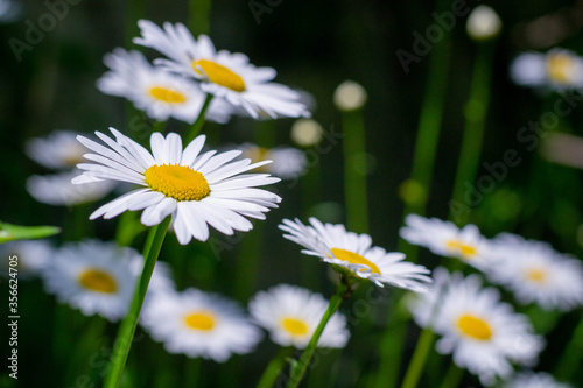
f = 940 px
Relative to the camera, pixel (155, 40) is deeper than the flower stem seen at (135, 305) by eight centimetres.
The distance between the lens and the yellow pollen disc seen at (177, 182) is twenty-three centimetres.
The range from the camera to pixel (161, 180) is twenty-three centimetres.
The daisy flower seen at (180, 184) and the flower stem seen at (135, 305) sit about three centimetres from each other.
The daisy flower seen at (180, 184) has a depth from the camera of twenty-three centimetres.
